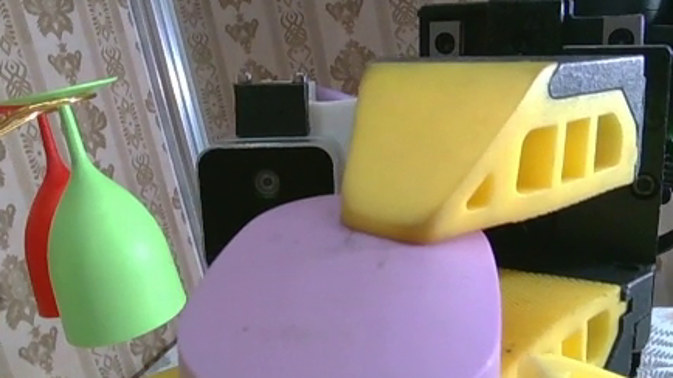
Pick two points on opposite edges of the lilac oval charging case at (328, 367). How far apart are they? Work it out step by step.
Physical size ≈ 3.5 cm
Edges: (180, 367), (498, 367)
Size in the image = 498 - 180 = 318 px
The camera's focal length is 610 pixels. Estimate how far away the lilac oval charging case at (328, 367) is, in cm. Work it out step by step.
Distance = focal length * physical size / size in the image = 610 * 3.5 / 318 = 6.7 cm
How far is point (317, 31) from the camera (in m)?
0.74
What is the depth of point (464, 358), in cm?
6.6
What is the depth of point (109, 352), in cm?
68.9
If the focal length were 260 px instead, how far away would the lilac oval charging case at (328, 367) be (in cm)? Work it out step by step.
Distance = focal length * physical size / size in the image = 260 * 3.5 / 318 = 2.9 cm
